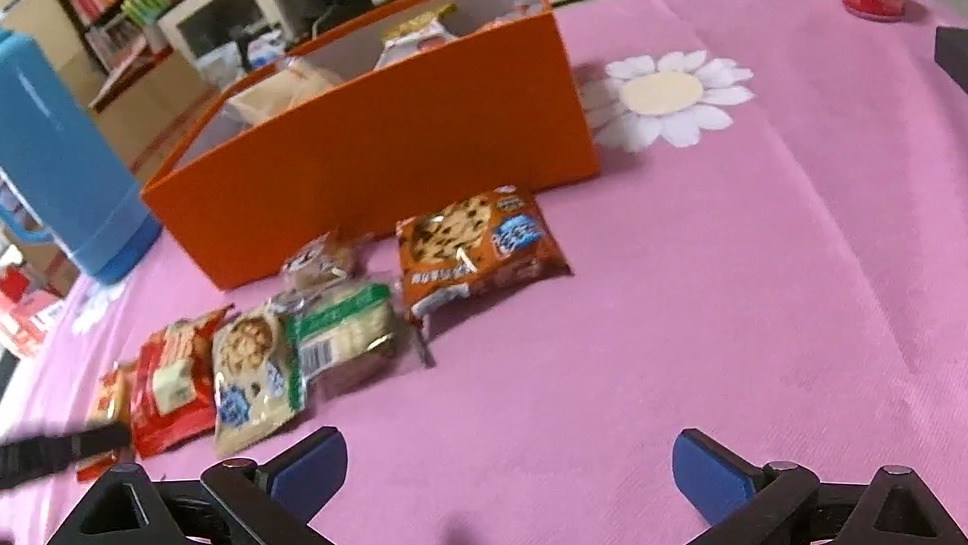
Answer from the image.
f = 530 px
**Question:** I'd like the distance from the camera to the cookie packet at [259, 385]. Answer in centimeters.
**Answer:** 25.0 cm

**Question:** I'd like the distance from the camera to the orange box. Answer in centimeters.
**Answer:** 25.7 cm

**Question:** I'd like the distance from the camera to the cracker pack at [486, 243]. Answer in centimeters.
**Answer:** 24.8 cm

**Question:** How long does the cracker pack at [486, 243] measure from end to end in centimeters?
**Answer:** 7.4 cm

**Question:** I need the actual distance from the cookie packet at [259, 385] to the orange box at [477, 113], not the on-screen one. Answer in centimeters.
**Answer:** 18.2 cm

